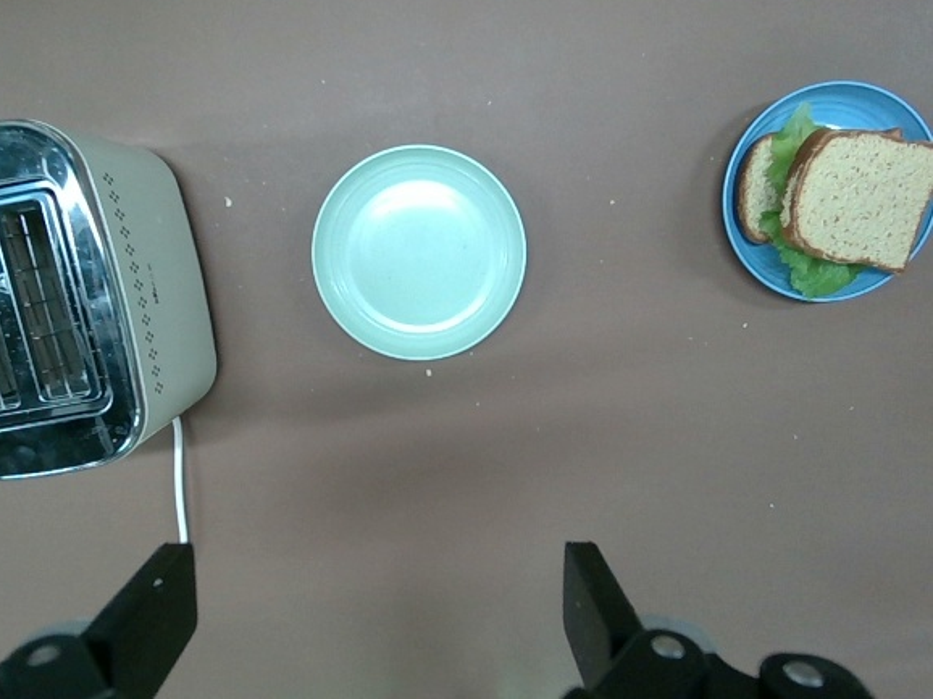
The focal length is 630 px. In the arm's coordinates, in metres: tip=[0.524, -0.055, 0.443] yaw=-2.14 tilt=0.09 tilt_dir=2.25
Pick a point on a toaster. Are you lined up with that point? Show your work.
Toaster: pixel (55, 307)
Spot straight below the gripper: (425, 301)
Gap right in the image ≈ -0.263 m
Gap up in the image ≈ 0.025 m
Image right, in the arm's axes = (cos(yaw), sin(yaw)) = (cos(-2.14), sin(-2.14)) = (-0.539, -0.842)
Image up, in the arm's axes = (-sin(yaw), cos(yaw)) = (0.842, -0.539)
Move = gap right × image right + gap up × image up = -0.263 × (-0.539, -0.842) + 0.025 × (0.842, -0.539) = (0.163, 0.208) m
Goal = tip + move = (0.524, -0.055) + (0.163, 0.208) = (0.687, 0.153) m
Length of the move = √(0.163² + 0.208²) = 0.264 m
Lined up (within 0.02 m)? 0.264 ≥ 0.02, so no
